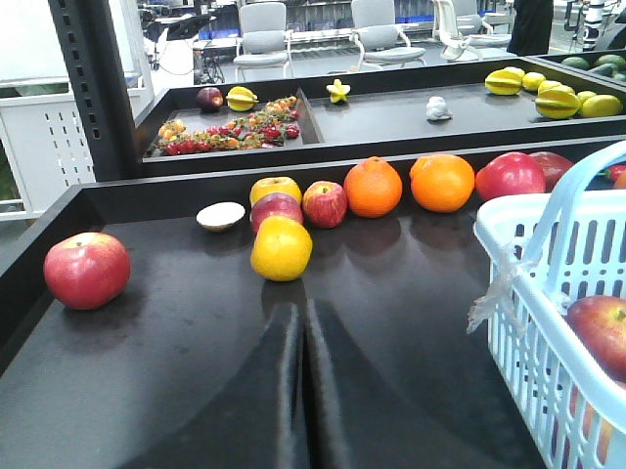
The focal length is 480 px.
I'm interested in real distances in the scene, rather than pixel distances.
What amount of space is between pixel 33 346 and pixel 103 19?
0.496 meters

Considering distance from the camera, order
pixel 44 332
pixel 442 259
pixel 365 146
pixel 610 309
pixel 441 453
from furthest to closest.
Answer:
pixel 365 146 > pixel 442 259 > pixel 44 332 > pixel 610 309 > pixel 441 453

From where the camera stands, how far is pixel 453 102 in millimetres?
1380

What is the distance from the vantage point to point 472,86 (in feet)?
5.055

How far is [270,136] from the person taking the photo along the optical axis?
114.9cm

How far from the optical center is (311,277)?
2.045 ft

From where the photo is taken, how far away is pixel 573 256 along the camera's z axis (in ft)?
1.511

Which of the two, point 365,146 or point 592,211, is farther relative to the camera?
point 365,146

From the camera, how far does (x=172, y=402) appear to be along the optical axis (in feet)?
1.462

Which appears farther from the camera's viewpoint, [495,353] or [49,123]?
[49,123]

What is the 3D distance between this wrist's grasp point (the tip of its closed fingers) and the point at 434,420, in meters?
0.343

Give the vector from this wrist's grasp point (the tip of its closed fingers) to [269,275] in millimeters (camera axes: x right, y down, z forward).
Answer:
(-40, 48, 473)

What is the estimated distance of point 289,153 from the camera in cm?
89.3

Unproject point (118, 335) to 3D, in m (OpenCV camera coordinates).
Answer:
(-0.202, 0.137, 0.535)

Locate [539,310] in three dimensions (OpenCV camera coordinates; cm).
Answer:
(15.2, 6.3, 31.0)

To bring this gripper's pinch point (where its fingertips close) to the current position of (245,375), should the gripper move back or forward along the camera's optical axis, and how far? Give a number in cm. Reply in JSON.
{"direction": "back", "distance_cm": 3.8}

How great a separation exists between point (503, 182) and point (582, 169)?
0.440 metres

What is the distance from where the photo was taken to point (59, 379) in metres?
0.477

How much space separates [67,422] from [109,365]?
0.071 m

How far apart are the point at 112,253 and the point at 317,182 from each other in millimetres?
360

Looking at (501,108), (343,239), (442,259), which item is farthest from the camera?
(501,108)

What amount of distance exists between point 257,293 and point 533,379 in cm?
33.1

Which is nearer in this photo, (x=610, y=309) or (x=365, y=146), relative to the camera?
(x=610, y=309)

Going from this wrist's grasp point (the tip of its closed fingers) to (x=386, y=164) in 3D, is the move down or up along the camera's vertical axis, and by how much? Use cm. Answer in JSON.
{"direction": "up", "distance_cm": 10.4}

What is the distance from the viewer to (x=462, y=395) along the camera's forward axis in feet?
1.417

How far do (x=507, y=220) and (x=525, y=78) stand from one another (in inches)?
45.41

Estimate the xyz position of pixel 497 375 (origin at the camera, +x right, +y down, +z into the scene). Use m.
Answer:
(0.181, 0.152, 0.450)
